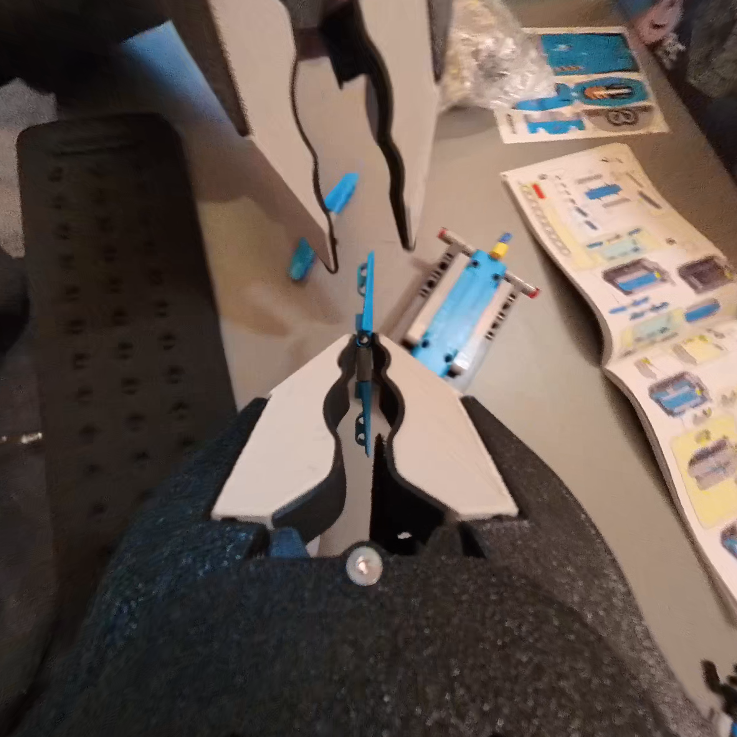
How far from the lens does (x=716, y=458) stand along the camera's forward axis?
0.217 meters

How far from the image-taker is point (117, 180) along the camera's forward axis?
0.203 metres

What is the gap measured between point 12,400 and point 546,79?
1.515 feet

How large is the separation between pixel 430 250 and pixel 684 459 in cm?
23.0

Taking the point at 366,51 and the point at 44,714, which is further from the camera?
the point at 366,51

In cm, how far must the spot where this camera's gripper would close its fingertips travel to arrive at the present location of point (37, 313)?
19.5

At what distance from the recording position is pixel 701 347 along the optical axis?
233 mm

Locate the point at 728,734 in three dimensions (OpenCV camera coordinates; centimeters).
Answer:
(21.1, 21.5, 18.1)

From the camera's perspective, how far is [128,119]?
214mm

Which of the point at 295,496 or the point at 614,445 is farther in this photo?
the point at 614,445

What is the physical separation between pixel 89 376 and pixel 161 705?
19.6 cm

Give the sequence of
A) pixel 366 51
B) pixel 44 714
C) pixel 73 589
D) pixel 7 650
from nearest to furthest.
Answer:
1. pixel 44 714
2. pixel 366 51
3. pixel 73 589
4. pixel 7 650

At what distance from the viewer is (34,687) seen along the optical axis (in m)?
0.181

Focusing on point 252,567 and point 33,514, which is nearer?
point 252,567

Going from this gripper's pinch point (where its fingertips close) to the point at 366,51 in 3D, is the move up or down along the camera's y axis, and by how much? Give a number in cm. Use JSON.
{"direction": "up", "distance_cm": 10.2}

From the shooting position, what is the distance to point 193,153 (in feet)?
0.774

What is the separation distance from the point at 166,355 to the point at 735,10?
1.669 ft

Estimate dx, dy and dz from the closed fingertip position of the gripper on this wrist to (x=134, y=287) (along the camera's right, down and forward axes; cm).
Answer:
(-14.3, -3.5, 3.8)

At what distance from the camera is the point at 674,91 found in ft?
0.993

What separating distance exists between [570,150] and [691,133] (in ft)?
0.428

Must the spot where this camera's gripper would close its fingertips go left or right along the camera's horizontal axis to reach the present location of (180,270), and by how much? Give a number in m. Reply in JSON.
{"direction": "left", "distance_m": 0.119}

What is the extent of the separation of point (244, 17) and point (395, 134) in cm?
6.0

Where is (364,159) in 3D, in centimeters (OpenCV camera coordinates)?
(-0.3, -17.0, 25.2)

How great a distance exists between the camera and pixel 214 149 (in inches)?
9.39

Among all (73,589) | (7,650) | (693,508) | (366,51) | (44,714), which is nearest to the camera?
(44,714)

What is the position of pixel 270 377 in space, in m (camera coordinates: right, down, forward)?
(-0.066, 0.006, 0.207)

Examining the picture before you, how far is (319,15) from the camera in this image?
0.120 m
